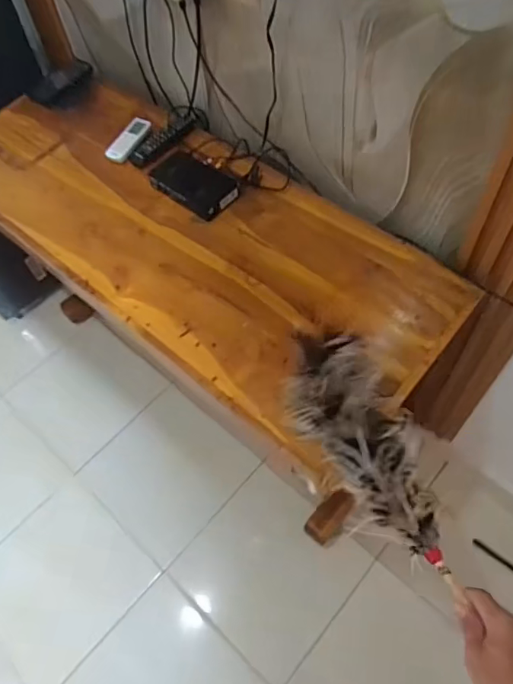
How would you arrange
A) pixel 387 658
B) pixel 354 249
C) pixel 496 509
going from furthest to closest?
pixel 496 509 > pixel 387 658 > pixel 354 249

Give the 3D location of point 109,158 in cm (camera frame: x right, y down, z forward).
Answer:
(-32.4, -40.4, 110.2)

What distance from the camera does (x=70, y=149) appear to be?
1164 millimetres

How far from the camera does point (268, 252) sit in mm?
969

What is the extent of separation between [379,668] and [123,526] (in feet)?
2.711

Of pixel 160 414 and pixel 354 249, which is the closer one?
pixel 354 249

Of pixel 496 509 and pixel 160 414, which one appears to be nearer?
pixel 496 509

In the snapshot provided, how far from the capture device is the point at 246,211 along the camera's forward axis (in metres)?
0.999

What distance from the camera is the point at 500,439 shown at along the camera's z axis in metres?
1.354

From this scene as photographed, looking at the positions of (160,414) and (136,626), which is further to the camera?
(160,414)

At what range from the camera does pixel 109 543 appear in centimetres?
155.5

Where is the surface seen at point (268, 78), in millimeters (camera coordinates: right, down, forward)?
(23, -504, 959)

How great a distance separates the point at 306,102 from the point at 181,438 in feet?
3.539

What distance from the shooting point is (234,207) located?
1.001 metres

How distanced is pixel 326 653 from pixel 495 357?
2.775 ft

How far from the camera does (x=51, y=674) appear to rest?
1.431m

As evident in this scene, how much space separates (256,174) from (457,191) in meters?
0.401

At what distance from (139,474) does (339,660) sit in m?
0.780

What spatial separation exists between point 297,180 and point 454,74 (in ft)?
1.281

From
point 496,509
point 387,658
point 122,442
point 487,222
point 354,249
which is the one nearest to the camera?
point 487,222

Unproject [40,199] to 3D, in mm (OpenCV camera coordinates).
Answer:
(-471, -311, 1094)

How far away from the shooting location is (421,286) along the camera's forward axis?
891mm

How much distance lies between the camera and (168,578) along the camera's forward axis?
4.677 feet
